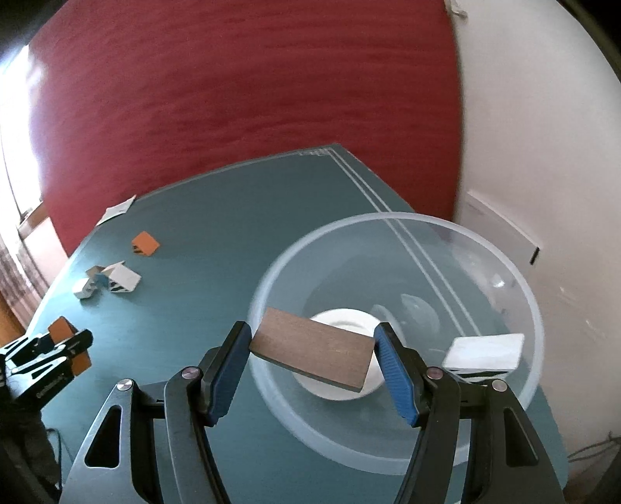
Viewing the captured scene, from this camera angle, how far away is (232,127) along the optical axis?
0.54 m

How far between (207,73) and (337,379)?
2.286 feet

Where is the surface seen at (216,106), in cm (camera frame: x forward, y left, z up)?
(49.8, 24.7, 41.6)

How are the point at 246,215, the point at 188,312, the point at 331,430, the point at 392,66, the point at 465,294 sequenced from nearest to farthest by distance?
the point at 331,430 → the point at 465,294 → the point at 188,312 → the point at 246,215 → the point at 392,66

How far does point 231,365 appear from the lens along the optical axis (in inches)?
3.34

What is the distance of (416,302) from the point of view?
170 millimetres

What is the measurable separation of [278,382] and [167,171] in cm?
70.6

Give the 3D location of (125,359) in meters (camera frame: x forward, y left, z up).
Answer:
(0.171, 0.182, -0.094)

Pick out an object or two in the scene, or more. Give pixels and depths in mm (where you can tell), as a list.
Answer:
- bowl (524, 295)
- brown wooden block (314, 347): 106 mm

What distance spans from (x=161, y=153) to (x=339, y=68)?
1.804 ft

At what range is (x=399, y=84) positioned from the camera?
1.650ft

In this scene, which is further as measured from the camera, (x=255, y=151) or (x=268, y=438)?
(x=255, y=151)

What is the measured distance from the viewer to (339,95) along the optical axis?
521mm

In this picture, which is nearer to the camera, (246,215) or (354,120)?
(246,215)

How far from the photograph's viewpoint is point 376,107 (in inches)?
21.49

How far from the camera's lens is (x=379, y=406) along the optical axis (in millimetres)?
123

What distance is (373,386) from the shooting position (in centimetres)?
11.3

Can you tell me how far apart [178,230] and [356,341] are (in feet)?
1.14
